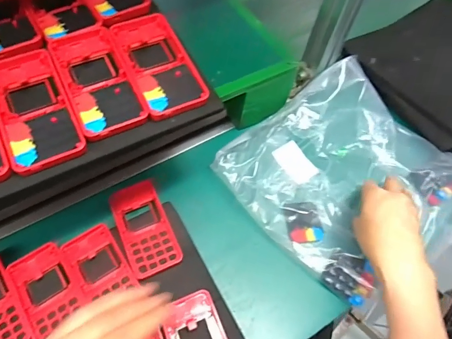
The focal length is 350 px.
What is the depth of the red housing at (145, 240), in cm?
45.7
